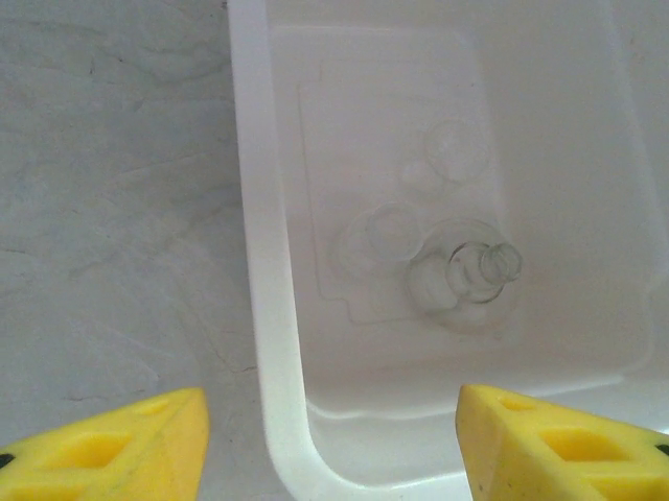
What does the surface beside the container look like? Grey with marble-like veins
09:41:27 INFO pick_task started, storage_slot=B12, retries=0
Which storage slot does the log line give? B12
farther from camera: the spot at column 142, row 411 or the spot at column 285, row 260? I think the spot at column 285, row 260.
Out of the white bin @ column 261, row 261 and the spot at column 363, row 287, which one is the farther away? The spot at column 363, row 287 is farther.
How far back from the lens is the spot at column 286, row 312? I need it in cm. Estimated at 12.4 cm.
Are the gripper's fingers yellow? Yes, they are
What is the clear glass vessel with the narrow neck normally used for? Holding liquids
